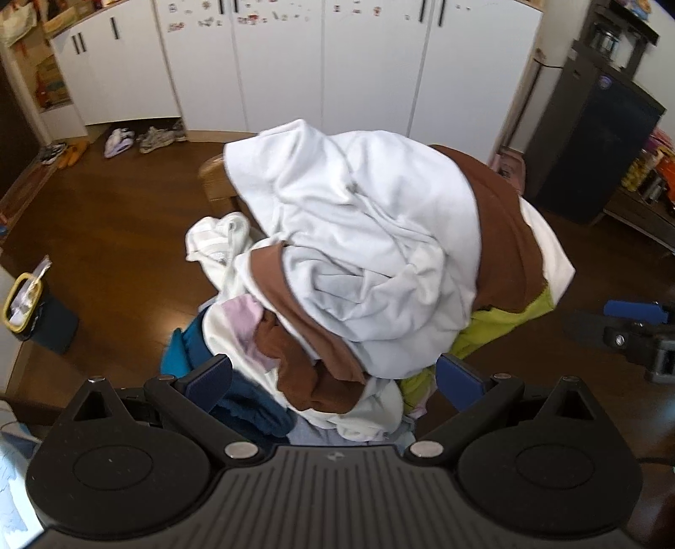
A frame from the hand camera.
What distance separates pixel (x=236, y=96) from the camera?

~107.0 centimeters

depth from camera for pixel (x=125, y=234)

~102.7 centimeters

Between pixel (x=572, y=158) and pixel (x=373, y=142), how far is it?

~127.2 centimeters

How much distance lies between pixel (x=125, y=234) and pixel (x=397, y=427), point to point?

~118.2 centimeters

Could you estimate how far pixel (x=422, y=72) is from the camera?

~86.2 centimeters

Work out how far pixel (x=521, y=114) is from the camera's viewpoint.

~116.8 centimeters

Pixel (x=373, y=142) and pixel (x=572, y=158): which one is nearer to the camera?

pixel (x=373, y=142)

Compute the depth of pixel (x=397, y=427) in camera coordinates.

~34.4 centimeters

